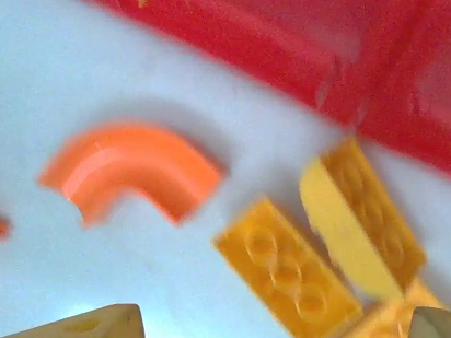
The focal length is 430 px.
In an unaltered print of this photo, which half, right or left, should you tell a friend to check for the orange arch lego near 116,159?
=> left
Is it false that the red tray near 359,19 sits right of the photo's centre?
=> no
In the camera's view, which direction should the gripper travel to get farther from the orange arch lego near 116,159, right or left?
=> right
